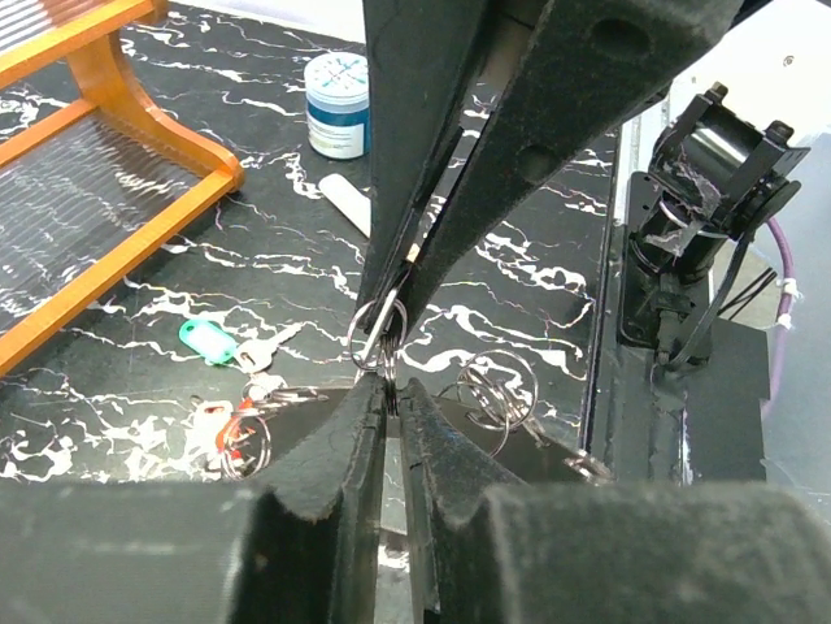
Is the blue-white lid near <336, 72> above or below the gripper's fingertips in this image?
above

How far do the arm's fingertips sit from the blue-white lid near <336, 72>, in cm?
41.2 cm

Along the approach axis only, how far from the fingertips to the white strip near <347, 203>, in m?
0.300 m

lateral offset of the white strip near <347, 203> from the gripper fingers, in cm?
left: 4.3 cm

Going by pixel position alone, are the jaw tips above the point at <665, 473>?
yes

